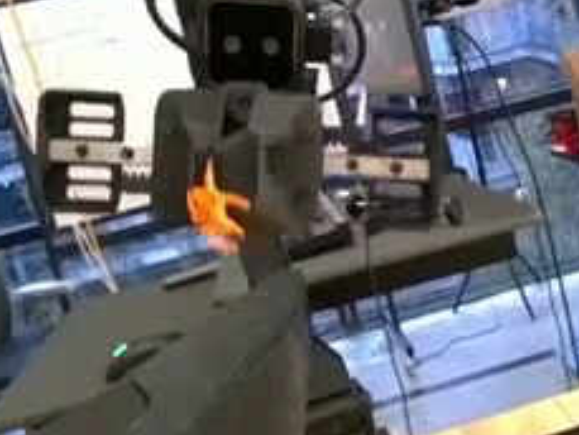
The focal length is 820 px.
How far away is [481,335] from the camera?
324.7cm

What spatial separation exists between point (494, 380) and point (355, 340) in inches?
30.84

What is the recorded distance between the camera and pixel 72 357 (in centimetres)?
128.3

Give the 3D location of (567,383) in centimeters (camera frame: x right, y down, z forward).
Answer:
(92.8, 55.2, 265.5)

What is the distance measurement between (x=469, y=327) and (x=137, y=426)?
3421mm

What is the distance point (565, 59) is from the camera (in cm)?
231.8

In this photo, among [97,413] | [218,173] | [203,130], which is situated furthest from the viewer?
[203,130]

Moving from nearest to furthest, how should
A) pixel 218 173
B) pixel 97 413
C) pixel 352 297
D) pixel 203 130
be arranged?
pixel 97 413, pixel 218 173, pixel 203 130, pixel 352 297

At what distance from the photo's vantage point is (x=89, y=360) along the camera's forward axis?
1243mm

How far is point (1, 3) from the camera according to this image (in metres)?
3.23

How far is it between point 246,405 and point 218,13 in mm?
361

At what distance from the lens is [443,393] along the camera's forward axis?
283.8 centimetres

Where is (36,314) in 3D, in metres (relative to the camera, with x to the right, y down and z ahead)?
(-0.950, 0.367, 3.329)

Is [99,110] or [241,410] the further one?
[99,110]

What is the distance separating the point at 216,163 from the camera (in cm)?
34.7

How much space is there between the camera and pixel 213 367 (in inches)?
3.03

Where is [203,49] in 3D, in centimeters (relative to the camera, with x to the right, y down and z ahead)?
(-4.2, -8.6, 42.4)

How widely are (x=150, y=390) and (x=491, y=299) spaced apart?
11.787ft

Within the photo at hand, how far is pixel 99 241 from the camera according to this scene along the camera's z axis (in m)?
3.30

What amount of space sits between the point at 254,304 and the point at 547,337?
313.5 cm

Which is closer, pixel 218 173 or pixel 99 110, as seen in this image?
pixel 218 173

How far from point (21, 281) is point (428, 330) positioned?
1712mm

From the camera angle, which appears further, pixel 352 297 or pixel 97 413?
pixel 352 297
